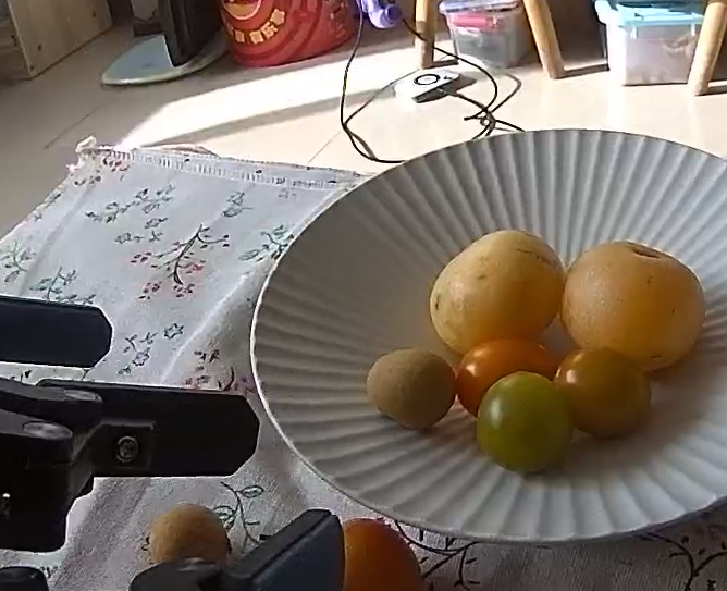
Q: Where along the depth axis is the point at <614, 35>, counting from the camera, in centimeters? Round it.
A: Approximately 112 centimeters.
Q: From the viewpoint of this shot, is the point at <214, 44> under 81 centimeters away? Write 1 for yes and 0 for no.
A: 0
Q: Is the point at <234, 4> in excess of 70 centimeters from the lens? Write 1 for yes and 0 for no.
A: 1
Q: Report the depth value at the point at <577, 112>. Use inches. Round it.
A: I'd say 44 inches.
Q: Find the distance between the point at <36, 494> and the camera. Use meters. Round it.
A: About 0.11 meters from the camera.
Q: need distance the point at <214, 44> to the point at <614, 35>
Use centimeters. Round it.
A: roughly 75 centimeters
